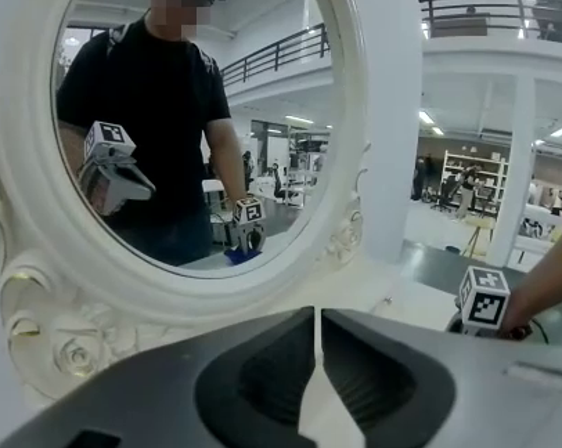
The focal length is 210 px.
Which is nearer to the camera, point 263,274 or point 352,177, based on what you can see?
point 263,274

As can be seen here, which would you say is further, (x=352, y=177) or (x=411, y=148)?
(x=411, y=148)

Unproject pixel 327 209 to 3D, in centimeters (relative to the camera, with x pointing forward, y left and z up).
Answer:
(41.9, -9.5, 3.0)

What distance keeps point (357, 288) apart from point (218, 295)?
32.3 cm

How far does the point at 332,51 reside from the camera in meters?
0.346

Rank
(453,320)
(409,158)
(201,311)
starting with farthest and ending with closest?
1. (409,158)
2. (453,320)
3. (201,311)

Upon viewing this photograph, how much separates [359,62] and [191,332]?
560mm

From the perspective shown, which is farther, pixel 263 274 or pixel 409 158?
pixel 409 158

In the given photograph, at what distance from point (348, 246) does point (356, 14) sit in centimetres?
51.6

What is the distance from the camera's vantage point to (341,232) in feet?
1.510

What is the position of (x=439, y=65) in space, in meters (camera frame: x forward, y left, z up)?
(1.774, -1.988, 2.051)

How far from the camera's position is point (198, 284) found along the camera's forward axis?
0.265 meters

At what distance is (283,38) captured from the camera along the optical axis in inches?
136.12

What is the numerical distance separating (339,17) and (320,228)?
436mm

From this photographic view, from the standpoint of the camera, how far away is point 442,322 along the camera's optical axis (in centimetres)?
40.7

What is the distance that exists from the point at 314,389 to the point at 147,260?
1.118ft

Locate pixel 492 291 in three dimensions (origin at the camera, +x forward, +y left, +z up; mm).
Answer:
(221, -319, -114)

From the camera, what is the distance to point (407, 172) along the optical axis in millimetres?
869

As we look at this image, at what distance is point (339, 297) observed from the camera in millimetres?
425

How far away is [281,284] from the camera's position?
356 mm

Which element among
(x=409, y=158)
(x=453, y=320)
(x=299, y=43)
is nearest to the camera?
(x=453, y=320)

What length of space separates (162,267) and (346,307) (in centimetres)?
33.2

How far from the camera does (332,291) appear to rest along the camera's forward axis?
0.453 m
